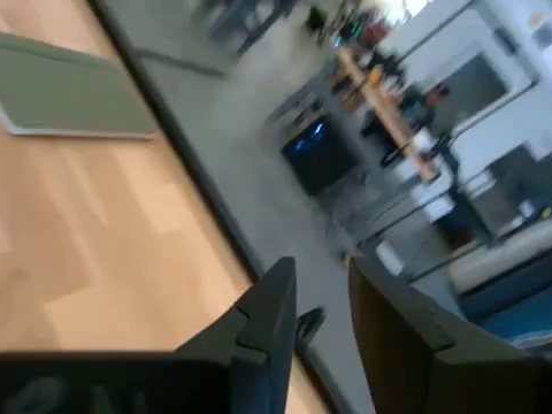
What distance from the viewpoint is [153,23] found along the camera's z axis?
2734 millimetres

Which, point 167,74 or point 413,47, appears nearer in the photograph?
point 167,74

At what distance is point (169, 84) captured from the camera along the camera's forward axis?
2.434m

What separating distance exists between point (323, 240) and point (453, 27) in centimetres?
239.9

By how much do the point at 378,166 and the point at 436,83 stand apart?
1.258 metres

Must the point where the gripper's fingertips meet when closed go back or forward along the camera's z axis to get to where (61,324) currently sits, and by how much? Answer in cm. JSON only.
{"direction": "forward", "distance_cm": 18.3}

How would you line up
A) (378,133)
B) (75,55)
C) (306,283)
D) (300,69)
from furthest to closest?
(300,69) → (378,133) → (306,283) → (75,55)

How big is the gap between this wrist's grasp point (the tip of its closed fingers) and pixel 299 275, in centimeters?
218.1

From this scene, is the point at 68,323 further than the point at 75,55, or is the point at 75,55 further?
the point at 75,55

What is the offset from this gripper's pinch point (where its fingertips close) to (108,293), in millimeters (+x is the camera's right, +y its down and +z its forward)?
(-163, 58, 226)

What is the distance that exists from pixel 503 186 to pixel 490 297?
3.779 ft

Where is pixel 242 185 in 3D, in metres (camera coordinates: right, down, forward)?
(-0.211, -0.134, 2.374)

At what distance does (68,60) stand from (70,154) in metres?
0.142

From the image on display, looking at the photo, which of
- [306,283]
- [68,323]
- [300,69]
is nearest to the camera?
[68,323]

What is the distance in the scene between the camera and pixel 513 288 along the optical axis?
344.1cm

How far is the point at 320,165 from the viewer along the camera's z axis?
116.04 inches

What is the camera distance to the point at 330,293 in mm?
2386

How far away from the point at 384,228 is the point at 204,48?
2170 mm

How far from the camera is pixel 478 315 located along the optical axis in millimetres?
3606

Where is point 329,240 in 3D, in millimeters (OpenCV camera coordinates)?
(406, 256, 2807)

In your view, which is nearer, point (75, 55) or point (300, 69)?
point (75, 55)

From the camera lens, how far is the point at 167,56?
2613 mm

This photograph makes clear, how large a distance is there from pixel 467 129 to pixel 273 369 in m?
3.960

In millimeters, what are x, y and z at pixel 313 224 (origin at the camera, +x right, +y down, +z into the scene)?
(281, 133, 2777)

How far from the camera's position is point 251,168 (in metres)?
2.585

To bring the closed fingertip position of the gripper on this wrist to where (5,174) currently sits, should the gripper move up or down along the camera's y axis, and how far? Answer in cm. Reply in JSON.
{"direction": "up", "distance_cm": 4.7}

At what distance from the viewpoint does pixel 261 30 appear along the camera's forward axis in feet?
12.041
